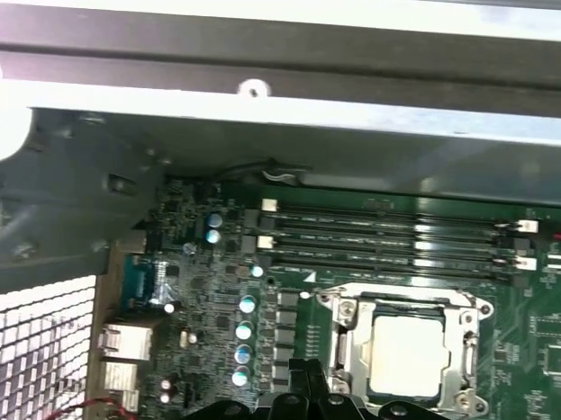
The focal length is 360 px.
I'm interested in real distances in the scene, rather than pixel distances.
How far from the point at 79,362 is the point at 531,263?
0.235m

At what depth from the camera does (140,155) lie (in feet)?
0.475

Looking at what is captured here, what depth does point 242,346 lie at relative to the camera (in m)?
0.202

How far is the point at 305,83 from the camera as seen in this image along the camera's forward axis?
0.210 feet

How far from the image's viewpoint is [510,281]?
0.629 ft

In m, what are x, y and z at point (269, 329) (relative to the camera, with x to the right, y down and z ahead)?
(-0.006, 0.069, 0.205)

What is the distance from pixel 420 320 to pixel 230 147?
14.2cm

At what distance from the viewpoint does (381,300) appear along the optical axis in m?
0.202

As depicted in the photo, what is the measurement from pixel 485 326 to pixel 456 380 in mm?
36

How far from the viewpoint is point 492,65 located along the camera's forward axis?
0.062 meters

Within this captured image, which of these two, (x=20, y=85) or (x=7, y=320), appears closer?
(x=20, y=85)

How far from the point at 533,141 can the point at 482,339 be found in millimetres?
181

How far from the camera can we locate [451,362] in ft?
0.644

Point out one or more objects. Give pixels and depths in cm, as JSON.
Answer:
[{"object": "cover", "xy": [354, 341], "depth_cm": 19.9}, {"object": "cpu", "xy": [408, 354], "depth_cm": 19.6}]

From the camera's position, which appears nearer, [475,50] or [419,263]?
[475,50]

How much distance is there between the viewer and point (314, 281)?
20.8 centimetres

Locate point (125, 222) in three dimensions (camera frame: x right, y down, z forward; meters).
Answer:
(-0.065, 0.005, 0.150)

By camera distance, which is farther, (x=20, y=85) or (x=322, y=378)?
(x=322, y=378)
